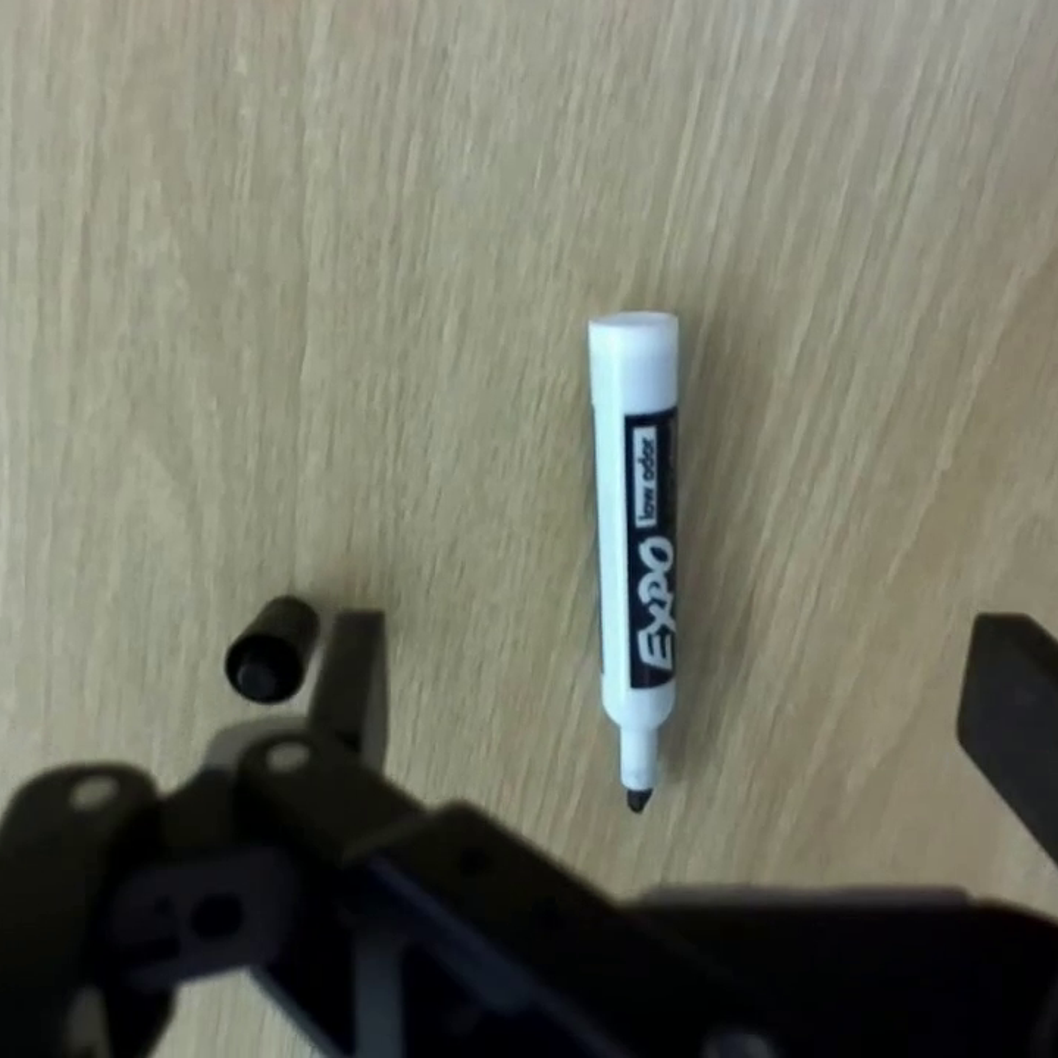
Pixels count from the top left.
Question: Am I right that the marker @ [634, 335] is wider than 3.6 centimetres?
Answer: no

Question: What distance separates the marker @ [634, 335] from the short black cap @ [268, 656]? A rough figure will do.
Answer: 11 centimetres

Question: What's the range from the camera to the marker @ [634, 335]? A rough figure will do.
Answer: 22 centimetres

